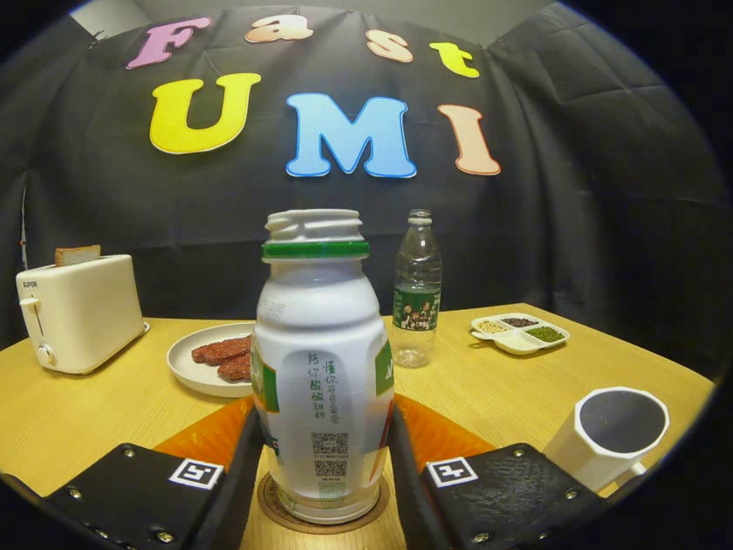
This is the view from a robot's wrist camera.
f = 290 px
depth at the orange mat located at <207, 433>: 0.08 m.
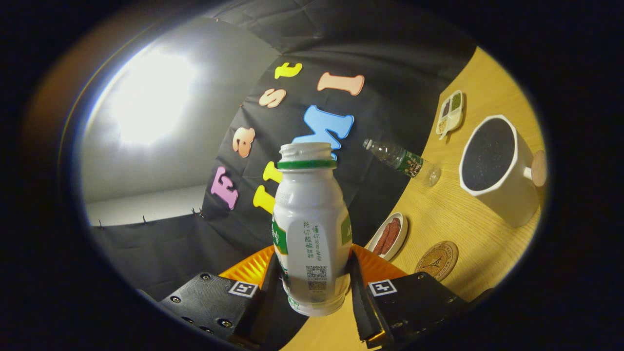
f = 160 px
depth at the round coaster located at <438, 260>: 0.17 m.
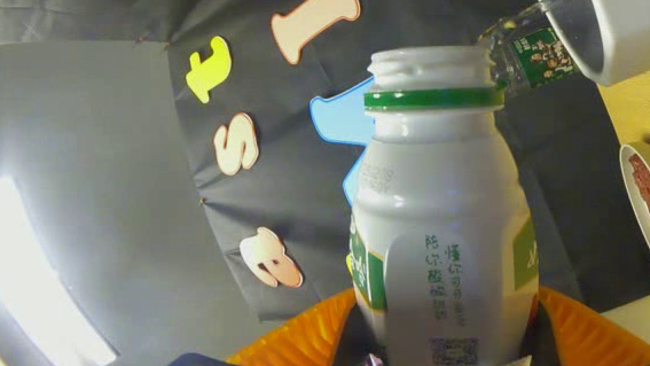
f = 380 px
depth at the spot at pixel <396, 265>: 0.09 m.
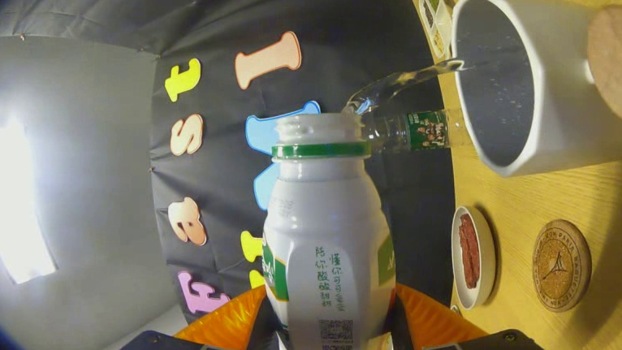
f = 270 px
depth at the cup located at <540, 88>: 0.05 m.
